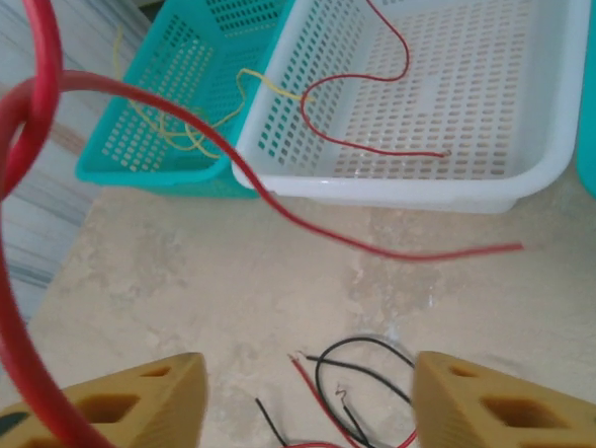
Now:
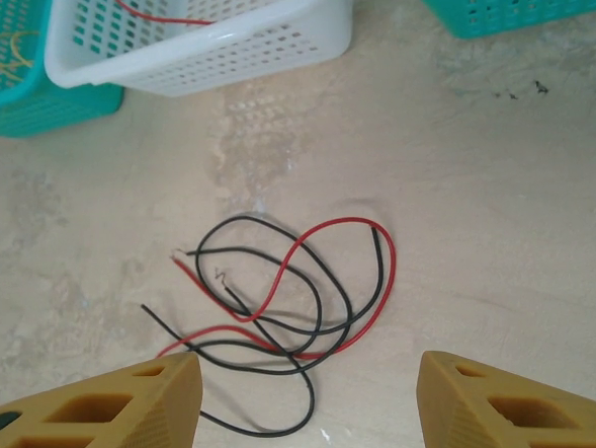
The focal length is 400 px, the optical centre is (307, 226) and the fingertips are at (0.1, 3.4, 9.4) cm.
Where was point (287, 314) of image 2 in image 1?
out of view
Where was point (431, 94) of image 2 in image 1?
out of view
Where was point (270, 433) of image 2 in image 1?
out of view
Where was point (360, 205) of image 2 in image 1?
[505, 366]
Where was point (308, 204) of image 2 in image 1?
[445, 346]
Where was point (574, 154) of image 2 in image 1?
out of view
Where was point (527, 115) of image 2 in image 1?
out of view
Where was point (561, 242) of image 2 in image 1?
out of view
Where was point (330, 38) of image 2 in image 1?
[504, 204]
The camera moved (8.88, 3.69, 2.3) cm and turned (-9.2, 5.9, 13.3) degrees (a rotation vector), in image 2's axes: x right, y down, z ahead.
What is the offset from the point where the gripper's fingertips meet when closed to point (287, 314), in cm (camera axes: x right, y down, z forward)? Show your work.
Match in image 1: out of view, so can't triangulate
Estimated depth ≈ 30.1 cm
Right of the camera = (x − centre x) × depth / focal length = (287 − 307) × 30.1 / 400 = -1.5 cm
Down from the camera = (y − centre y) × depth / focal length = (314 − 226) × 30.1 / 400 = 6.6 cm
Offset = (right, down, depth) − fingertips = (-1.5, 6.6, 30.1) − (0.1, 3.4, 9.4) = (-1.6, 3.2, 20.7) cm
Would the fingertips close on that exact spot? no
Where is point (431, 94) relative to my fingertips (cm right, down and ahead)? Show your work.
Match in image 1: out of view, so can't triangulate
Estimated depth ≈ 28.3 cm
Right of the camera = (x − centre x) × depth / focal length = (431 − 307) × 28.3 / 400 = 8.8 cm
Down from the camera = (y − centre y) × depth / focal length = (94 − 226) × 28.3 / 400 = -9.3 cm
Offset = (right, down, depth) − fingertips = (8.8, -9.3, 28.3) − (0.1, 3.4, 9.4) = (8.7, -12.7, 18.9) cm
Would the fingertips close on that exact spot? no
